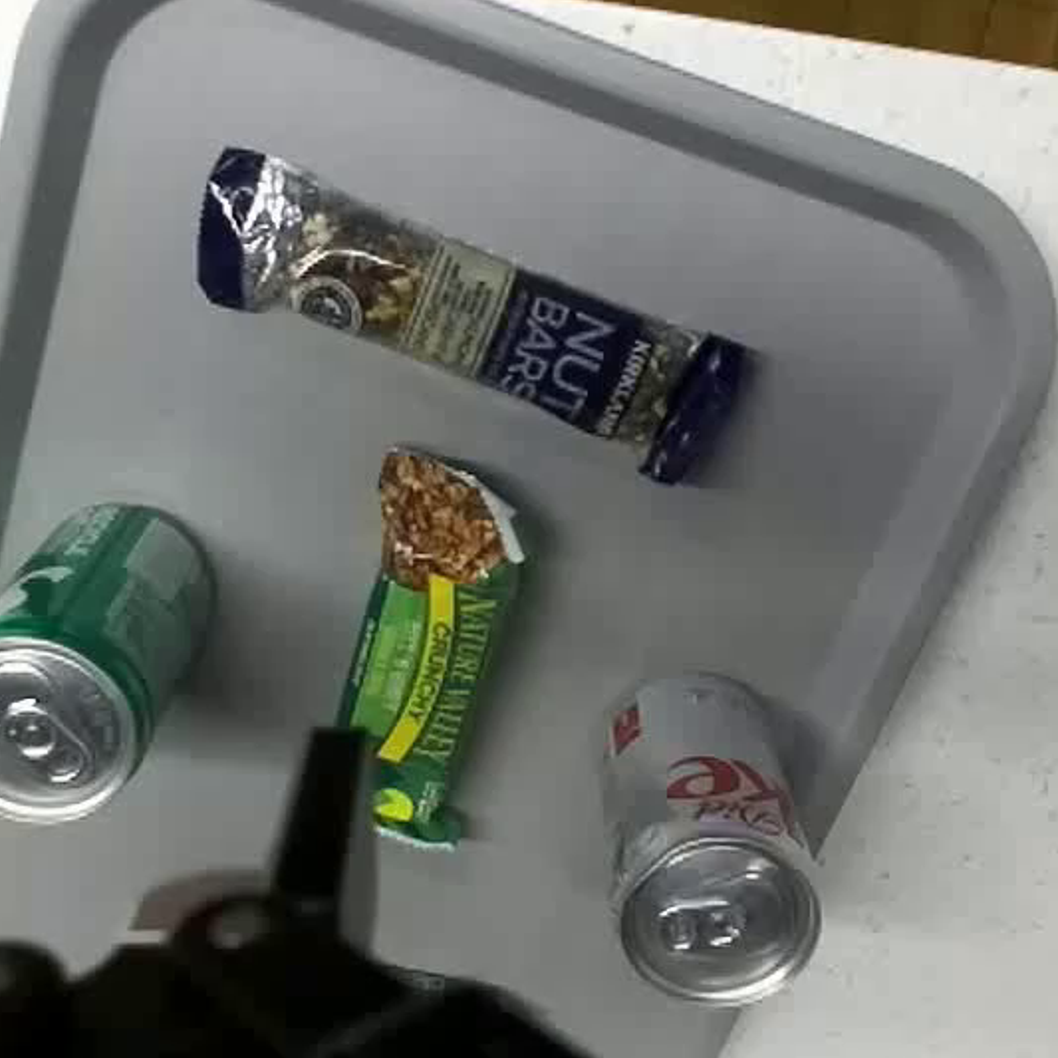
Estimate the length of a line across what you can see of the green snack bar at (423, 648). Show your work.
True size ≈ 4.1 cm
Edges: (358, 637), (489, 660)
Size in pixels = √((489 − 358)² + (660 − 637)²) = 133 px
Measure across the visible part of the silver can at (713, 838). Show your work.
True size ≈ 5.0 cm
Edges: (616, 849), (800, 830)
Size in pixels = √((800 − 616)² + (849 − 830)²) = 185 px
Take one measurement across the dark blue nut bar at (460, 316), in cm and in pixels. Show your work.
True size ≈ 16.3 cm
Edges: (201, 212), (724, 422)
Size in pixels = √((724 − 201)² + (422 − 212)²) = 564 px
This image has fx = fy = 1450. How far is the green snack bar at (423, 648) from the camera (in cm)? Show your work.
Distance = focal length × true size ÷ size in pixels = 1450 × 4.1 ÷ 133 = 44.7 cm
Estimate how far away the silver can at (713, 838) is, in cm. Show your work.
Distance = focal length × true size ÷ size in pixels = 1450 × 5.0 ÷ 185 = 39.2 cm
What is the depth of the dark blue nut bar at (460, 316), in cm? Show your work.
Distance = focal length × true size ÷ size in pixels = 1450 × 16.3 ÷ 564 = 41.9 cm
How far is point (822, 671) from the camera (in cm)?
47.3
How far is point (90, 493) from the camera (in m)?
0.459
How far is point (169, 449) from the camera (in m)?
0.453
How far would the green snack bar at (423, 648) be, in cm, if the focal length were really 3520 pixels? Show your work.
Distance = focal length × true size ÷ size in pixels = 3520 × 4.1 ÷ 133 = 108.5 cm
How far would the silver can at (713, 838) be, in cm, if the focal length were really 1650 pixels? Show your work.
Distance = focal length × true size ÷ size in pixels = 1650 × 5.0 ÷ 185 = 44.6 cm
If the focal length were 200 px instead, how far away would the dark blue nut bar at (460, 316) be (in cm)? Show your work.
Distance = focal length × true size ÷ size in pixels = 200 × 16.3 ÷ 564 = 5.8 cm
